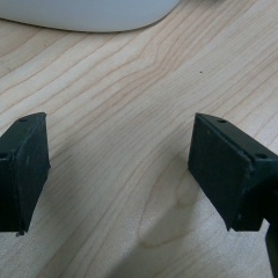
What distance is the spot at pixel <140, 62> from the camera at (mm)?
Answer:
135 mm
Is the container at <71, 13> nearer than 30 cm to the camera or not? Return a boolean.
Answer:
true
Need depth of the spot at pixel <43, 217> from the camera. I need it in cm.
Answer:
9.4 cm
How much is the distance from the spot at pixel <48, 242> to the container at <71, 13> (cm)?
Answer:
11.3 cm
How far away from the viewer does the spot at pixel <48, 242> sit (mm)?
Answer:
90 mm
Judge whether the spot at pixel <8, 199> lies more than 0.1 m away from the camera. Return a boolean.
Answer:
false
